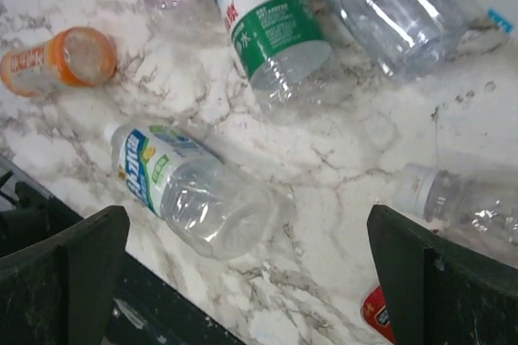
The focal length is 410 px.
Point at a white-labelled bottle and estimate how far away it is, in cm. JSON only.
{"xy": [218, 207], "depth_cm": 31.5}
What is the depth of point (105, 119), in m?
0.497
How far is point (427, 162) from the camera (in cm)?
27.8
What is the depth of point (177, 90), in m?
0.420
